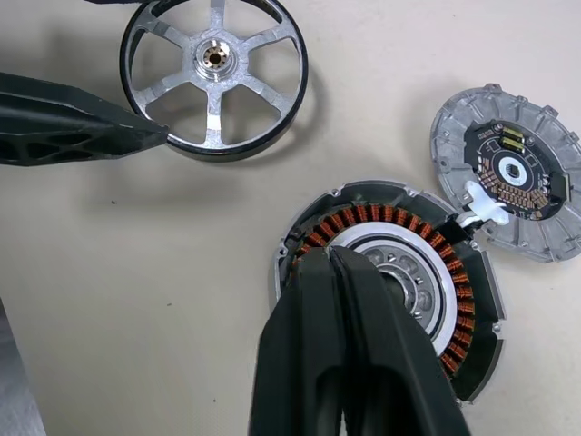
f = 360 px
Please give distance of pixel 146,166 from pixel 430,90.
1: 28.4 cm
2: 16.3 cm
2
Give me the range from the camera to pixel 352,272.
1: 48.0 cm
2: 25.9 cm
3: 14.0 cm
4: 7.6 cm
4
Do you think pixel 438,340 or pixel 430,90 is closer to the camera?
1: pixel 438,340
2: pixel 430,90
1
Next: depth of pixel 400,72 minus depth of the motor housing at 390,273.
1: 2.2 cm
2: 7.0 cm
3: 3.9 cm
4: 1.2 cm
2
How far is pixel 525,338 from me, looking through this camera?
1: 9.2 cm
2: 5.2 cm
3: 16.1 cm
3
